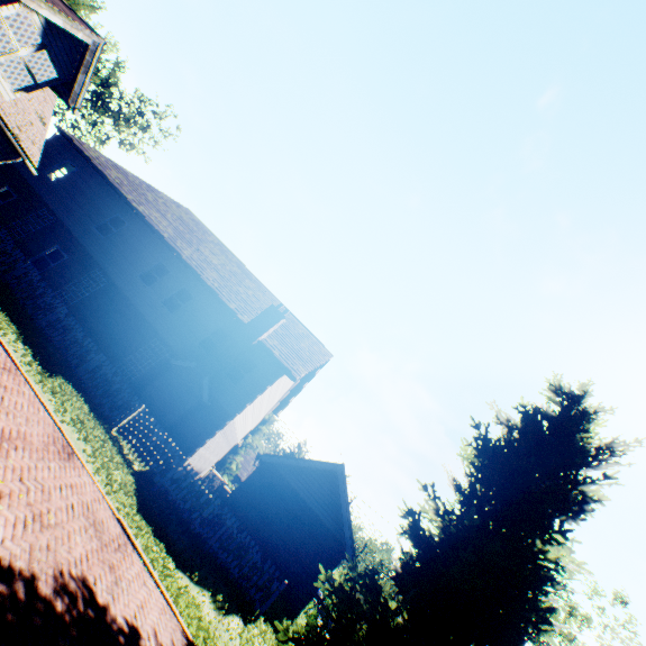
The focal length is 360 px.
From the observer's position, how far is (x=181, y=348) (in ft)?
57.6

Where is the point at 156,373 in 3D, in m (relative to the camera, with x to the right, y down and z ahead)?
(-7.95, 2.38, 16.86)

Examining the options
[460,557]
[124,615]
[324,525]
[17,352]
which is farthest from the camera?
[324,525]

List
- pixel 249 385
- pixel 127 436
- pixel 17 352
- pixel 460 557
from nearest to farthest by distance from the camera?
1. pixel 17 352
2. pixel 460 557
3. pixel 127 436
4. pixel 249 385

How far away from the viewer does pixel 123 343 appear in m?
17.1

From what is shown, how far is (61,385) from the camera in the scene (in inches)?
425

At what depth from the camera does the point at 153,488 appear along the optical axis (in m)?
12.5

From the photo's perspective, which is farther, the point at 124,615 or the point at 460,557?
the point at 460,557

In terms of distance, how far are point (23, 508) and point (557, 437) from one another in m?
14.0

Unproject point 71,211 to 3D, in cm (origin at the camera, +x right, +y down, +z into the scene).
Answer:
(-1399, -618, 1932)

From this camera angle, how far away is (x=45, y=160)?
20313 mm

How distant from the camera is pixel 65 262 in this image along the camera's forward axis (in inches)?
714

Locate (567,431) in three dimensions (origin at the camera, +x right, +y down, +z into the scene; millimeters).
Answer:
(7995, 3557, 12157)

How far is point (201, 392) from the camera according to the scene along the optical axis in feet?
53.6

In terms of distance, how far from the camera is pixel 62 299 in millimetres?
17324

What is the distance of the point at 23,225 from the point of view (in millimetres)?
18479

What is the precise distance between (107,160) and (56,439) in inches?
826

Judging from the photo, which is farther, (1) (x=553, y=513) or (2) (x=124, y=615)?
(1) (x=553, y=513)

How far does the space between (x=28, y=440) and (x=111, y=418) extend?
663cm

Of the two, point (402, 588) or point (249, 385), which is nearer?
point (402, 588)

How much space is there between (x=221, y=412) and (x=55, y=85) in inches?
537

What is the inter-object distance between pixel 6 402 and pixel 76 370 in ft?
23.0

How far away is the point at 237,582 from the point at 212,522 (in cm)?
216
